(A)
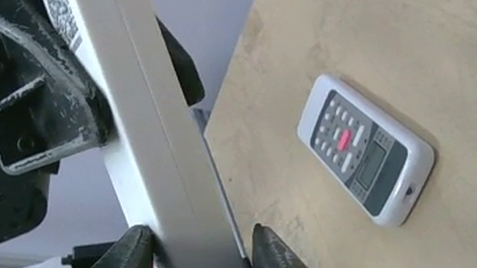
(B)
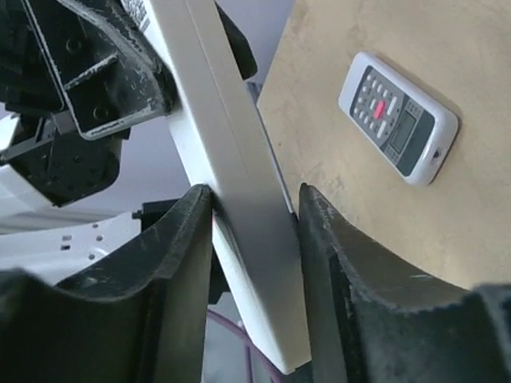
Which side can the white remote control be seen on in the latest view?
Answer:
Right
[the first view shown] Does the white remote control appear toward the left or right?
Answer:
Right
